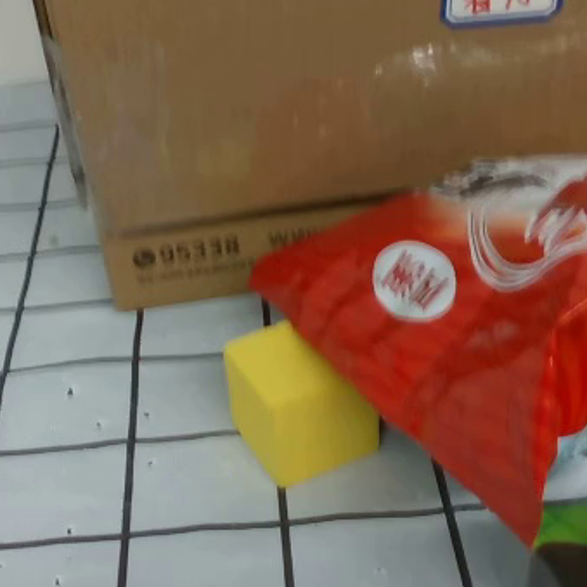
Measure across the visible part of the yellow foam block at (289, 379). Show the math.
True size ~ 5.0 cm
Edge pixels: (266, 325), (328, 470)
Size in the image = sqrt((328 - 266)**2 + (470 - 325)**2) = 158 px
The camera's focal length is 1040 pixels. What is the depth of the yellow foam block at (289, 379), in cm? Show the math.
Distance = focal length * true size / size in the image = 1040 * 5.0 / 158 = 32.9 cm
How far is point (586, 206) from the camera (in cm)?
25.8
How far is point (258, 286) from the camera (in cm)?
35.2
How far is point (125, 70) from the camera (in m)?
0.333
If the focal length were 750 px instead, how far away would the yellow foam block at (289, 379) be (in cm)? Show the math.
Distance = focal length * true size / size in the image = 750 * 5.0 / 158 = 23.7 cm
